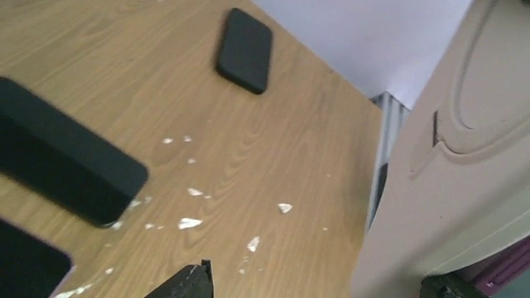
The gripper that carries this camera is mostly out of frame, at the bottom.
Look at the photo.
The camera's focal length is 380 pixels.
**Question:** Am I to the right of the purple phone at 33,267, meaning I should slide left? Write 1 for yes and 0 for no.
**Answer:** 1

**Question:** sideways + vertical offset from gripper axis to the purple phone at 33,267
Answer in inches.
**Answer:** You'd move 7.6 in left and 4.5 in down.

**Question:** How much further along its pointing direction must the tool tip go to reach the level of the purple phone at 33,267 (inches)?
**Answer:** Looks like 5.1 in.

